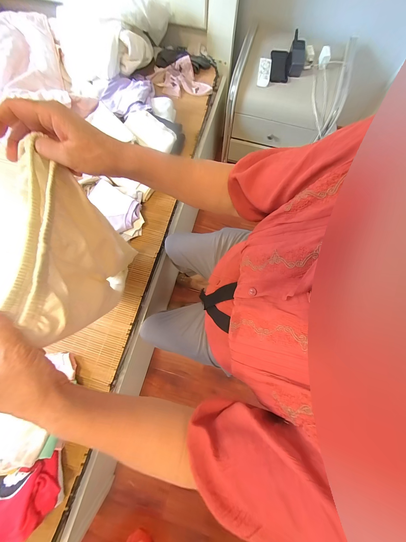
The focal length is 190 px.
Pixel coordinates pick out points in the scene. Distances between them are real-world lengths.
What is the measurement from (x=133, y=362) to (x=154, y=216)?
0.813 meters

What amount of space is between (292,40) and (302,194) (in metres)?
1.224

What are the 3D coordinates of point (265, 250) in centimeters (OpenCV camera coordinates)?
(9.4, -3.0, 29.1)

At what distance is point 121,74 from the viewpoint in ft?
2.782

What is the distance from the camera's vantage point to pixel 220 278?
43.8 centimetres

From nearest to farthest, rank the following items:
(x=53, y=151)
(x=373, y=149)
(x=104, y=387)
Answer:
(x=373, y=149) → (x=53, y=151) → (x=104, y=387)

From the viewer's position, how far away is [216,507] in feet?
0.700

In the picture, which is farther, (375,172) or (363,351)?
(363,351)

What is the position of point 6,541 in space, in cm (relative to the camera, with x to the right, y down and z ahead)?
(-48.3, 66.4, 47.8)

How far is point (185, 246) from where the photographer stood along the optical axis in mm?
648

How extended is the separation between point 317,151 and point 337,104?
917 mm

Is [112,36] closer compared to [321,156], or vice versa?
[321,156]

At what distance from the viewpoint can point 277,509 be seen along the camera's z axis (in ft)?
0.589

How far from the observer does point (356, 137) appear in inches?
7.99

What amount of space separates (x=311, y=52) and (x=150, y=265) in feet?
3.945

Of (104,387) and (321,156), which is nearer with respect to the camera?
(321,156)

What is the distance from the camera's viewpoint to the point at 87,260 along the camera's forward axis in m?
0.296

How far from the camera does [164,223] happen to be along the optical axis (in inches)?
29.84

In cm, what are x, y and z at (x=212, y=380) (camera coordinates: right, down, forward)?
(5.1, 56.6, 100.0)

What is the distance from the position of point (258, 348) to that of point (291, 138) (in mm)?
1108

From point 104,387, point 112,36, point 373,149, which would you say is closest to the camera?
point 373,149

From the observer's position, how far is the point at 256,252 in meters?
0.306

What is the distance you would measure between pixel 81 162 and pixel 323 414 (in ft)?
1.215
